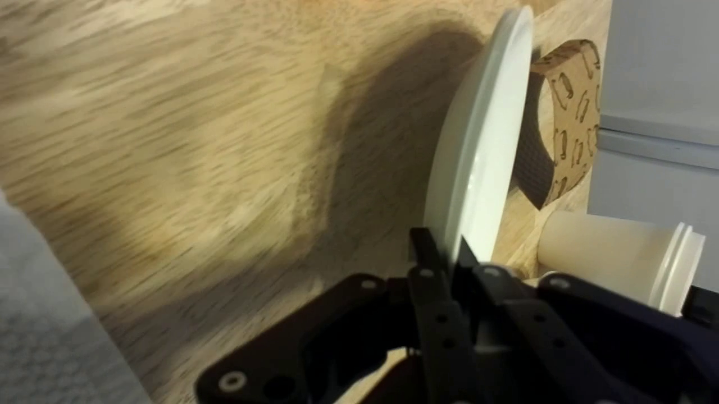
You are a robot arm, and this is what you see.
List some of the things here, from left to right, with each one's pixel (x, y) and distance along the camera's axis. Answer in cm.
- white paper towel: [54, 348]; 11.6 cm
- white plastic cup: [650, 264]; 33.8 cm
- white refrigerator: [657, 158]; 118.9 cm

